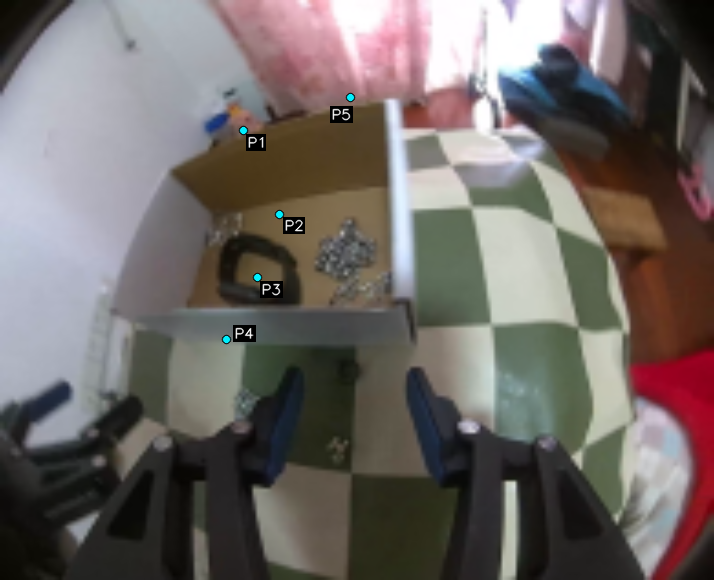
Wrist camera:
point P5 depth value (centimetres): 92.4
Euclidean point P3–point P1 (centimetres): 125.0
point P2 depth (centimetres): 20.0
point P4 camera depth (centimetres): 16.0
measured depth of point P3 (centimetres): 18.1
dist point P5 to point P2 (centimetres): 107.9
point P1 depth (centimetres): 103.3
